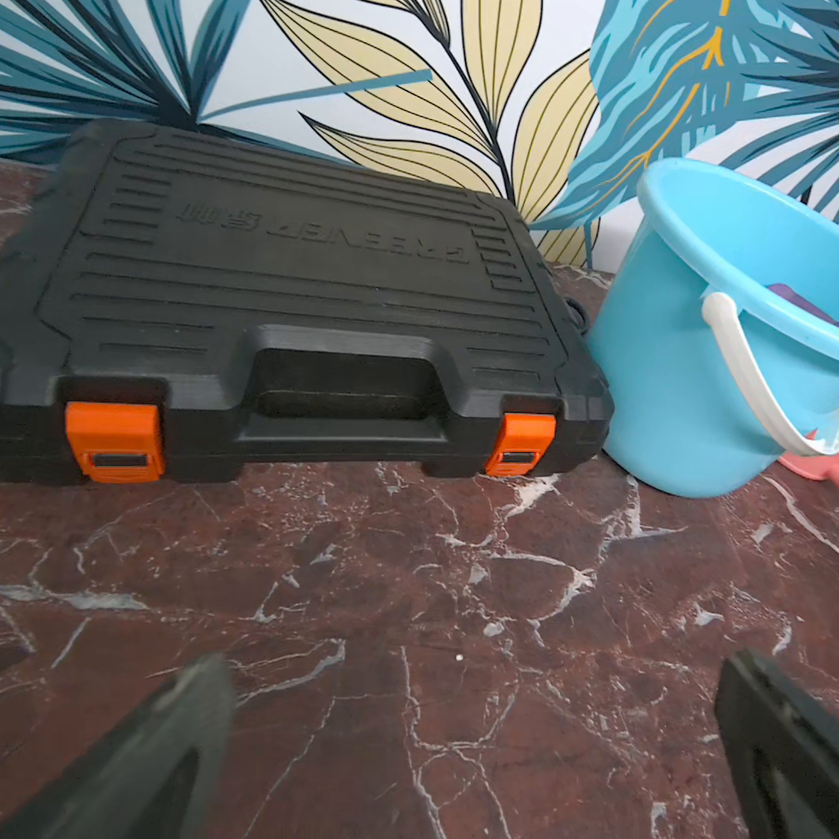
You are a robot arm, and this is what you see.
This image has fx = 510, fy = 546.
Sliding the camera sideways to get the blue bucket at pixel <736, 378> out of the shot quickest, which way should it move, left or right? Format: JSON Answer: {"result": "left"}
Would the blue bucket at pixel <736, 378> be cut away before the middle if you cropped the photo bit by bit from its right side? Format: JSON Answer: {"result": "yes"}
